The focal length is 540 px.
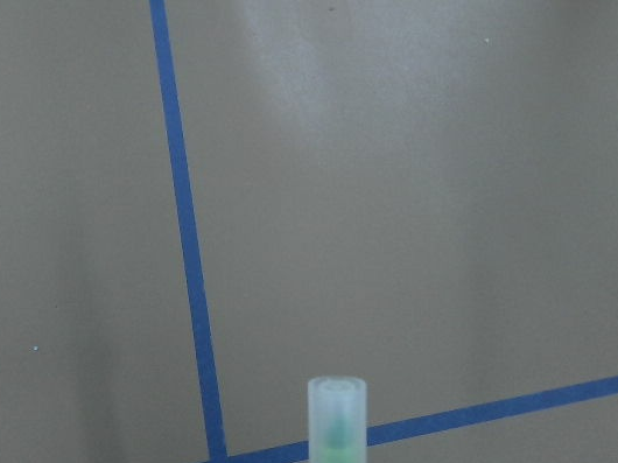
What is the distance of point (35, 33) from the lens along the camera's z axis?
1.177 ft

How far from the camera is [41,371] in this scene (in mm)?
300

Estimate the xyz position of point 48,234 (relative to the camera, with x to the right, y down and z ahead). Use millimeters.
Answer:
(-156, 2, 322)

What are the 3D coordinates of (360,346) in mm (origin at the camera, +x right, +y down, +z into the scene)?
(31, 69, 324)

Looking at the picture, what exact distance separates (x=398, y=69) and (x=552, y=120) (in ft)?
0.372

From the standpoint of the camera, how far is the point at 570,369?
334 mm

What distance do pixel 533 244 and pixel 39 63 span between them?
1.127ft

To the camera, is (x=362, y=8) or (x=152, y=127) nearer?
(x=152, y=127)

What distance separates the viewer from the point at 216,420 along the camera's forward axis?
303 mm

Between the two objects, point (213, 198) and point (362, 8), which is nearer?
point (213, 198)

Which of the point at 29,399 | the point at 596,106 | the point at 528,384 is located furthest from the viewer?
the point at 596,106

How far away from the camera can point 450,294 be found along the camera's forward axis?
0.339 meters

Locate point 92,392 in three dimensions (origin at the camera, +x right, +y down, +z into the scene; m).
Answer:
(-0.122, 0.091, 0.300)

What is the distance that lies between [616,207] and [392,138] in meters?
0.158

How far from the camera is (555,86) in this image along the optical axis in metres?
0.391

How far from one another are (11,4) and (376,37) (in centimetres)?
24.9

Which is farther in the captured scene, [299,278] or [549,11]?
[549,11]

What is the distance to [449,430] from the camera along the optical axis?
31.5 centimetres

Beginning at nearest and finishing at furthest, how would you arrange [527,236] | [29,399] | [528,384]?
[29,399] < [528,384] < [527,236]

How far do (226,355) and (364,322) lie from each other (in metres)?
0.085

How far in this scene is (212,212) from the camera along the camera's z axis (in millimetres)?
337

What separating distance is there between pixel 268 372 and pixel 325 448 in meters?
0.169

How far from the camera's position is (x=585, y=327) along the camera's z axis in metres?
0.343
